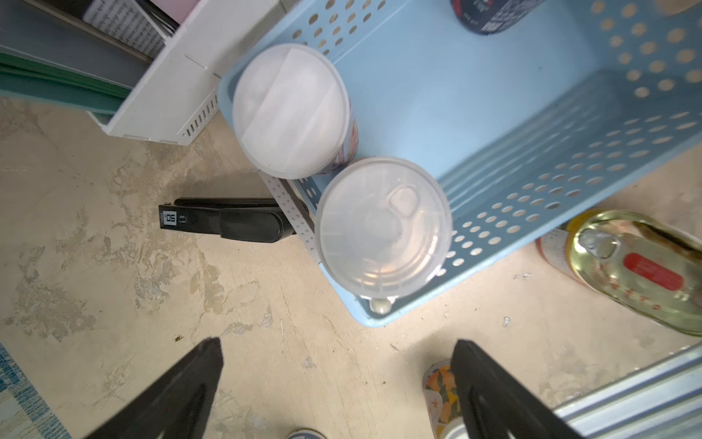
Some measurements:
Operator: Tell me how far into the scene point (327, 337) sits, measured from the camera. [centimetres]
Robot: Approx. 28.5 centimetres.
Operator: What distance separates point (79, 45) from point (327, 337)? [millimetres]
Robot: Approx. 315 millimetres.
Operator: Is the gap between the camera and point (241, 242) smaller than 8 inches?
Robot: No.
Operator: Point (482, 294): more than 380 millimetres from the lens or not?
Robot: No.
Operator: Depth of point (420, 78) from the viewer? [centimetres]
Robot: Approx. 22.9 centimetres.
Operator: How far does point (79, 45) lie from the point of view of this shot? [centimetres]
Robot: Approx. 16.7 centimetres.
